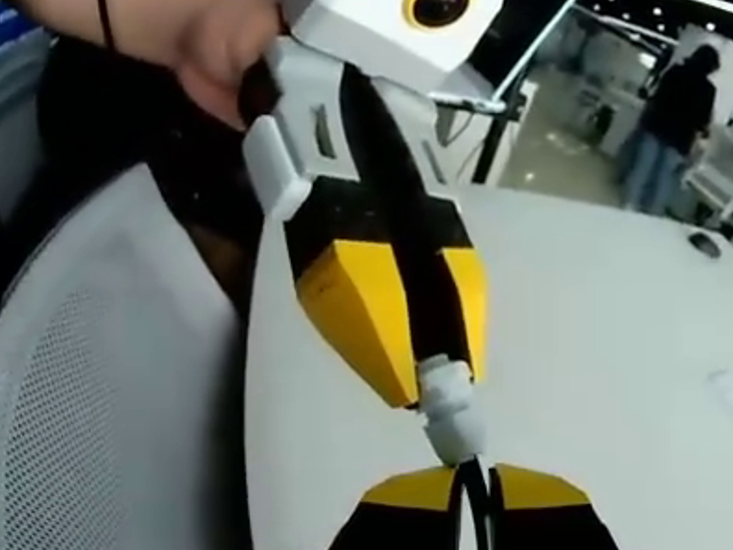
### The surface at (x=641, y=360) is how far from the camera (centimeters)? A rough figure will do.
39cm

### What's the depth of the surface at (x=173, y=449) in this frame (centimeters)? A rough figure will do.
25cm

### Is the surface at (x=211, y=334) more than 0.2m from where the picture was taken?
Yes

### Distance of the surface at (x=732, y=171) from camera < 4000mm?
Yes

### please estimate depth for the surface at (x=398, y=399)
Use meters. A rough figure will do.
0.11m

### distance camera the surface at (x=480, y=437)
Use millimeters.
104mm

